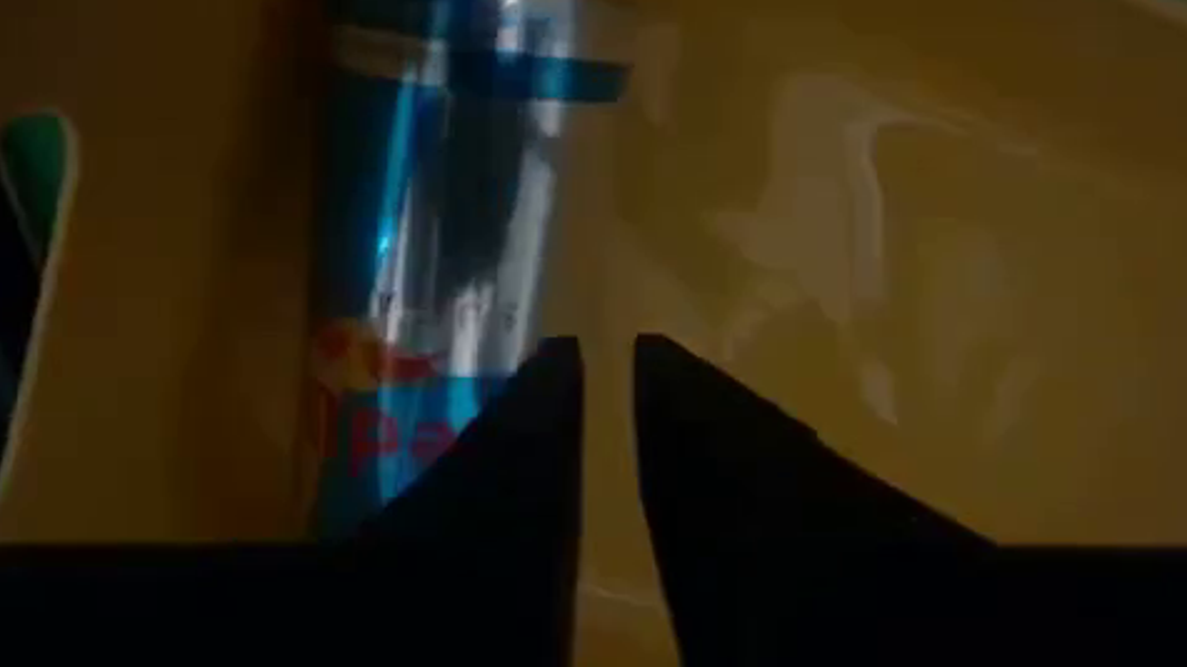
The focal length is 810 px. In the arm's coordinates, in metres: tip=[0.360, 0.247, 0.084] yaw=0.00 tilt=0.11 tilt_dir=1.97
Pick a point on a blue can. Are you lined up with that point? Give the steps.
Blue can: at (443, 253)
Spot straight below the gripper: (585, 257)
Offset right in the picture ≈ -0.025 m
Offset up in the picture ≈ 0.010 m
Picture right, in the arm's axes = (cos(yaw), sin(yaw)) = (cos(0.00), sin(0.00)) = (1.000, 0.000)
Picture up, in the arm's axes = (-sin(yaw), cos(yaw)) = (0.000, 1.000)
Move = offset right × picture right + offset up × picture up = -0.025 × (1.000, 0.000) + 0.010 × (0.000, 1.000) = (-0.025, 0.010) m
Goal = tip + move = (0.360, 0.247) + (-0.025, 0.010) = (0.335, 0.257) m
Distance to move = √((-0.025)² + 0.010²) = 0.027 m
Lined up (within 0.02 m)? 0.027 ≥ 0.02, so no
